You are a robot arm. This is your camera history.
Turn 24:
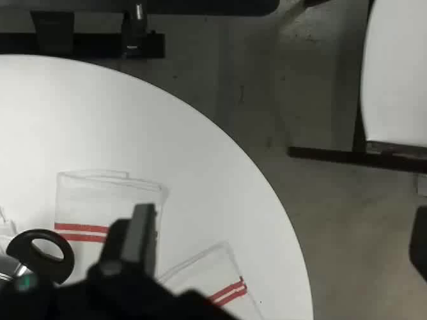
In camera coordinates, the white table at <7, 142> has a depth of 26 inches.
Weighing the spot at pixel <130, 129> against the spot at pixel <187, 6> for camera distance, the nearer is the spot at pixel <187, 6>.
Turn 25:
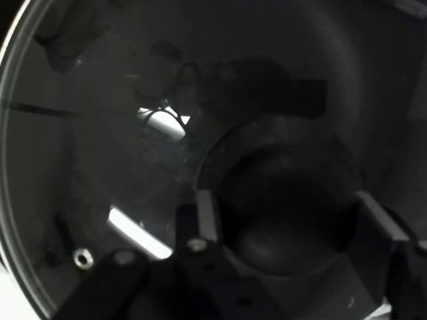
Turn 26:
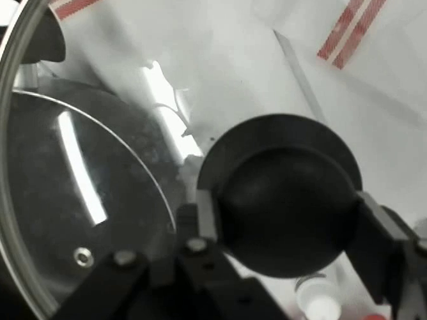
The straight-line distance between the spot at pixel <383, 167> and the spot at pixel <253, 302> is 14 inches.
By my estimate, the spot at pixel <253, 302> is 4 inches from the camera.
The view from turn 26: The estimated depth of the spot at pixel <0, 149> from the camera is 8 inches.
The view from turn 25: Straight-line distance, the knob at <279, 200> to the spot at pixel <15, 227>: 5 inches.
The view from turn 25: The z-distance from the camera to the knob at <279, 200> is 6 inches.
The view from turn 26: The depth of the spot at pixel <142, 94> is 17 inches.
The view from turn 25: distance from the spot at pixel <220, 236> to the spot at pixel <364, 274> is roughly 2 inches
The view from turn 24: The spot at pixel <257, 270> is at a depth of 30 inches.
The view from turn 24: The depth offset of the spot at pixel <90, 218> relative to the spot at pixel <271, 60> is -32 inches.
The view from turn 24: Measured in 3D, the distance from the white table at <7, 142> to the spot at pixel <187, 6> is 13 inches.
